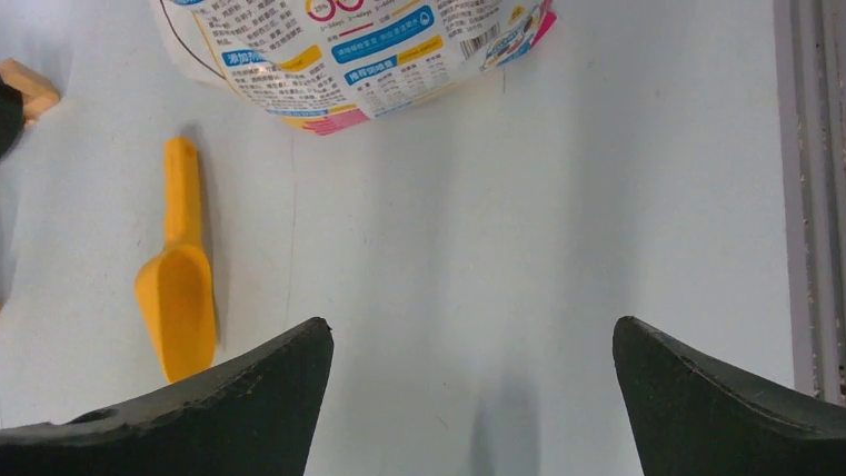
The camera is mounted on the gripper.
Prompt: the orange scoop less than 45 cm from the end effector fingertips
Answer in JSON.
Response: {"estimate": true}

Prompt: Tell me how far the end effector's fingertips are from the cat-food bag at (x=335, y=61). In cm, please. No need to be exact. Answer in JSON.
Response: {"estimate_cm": 25}

